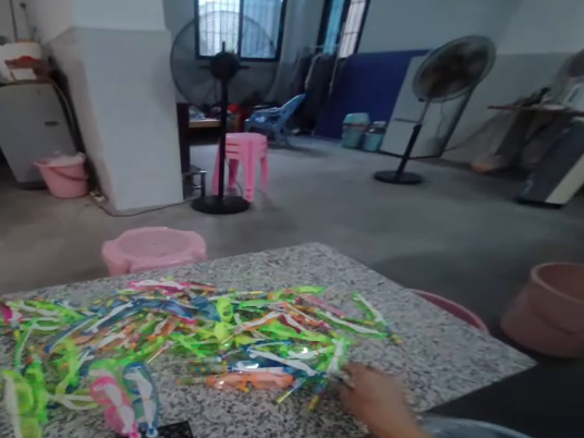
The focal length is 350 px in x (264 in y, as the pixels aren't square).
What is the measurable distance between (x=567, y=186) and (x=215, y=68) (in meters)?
2.788

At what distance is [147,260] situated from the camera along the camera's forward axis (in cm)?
97.9

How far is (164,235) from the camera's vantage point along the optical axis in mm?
1133

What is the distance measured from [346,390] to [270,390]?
0.111 meters

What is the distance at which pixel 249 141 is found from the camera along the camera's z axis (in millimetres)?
2743

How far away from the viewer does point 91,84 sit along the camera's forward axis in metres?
1.998

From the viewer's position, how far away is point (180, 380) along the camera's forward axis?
17.67 inches

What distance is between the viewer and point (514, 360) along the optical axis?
0.623 metres

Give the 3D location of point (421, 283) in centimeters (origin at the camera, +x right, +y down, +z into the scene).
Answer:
(63.7, 43.9, 184.3)

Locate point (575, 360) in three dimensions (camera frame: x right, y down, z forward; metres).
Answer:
(1.000, 0.677, 1.325)

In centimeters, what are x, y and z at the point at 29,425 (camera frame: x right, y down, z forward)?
(-26.7, 27.5, 25.7)

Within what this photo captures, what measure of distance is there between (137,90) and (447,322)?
6.850ft

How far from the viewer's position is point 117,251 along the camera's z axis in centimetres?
100.3

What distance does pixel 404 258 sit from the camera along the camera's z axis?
6.900 feet

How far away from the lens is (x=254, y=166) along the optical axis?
2.877 m

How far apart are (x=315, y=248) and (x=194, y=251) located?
0.379m
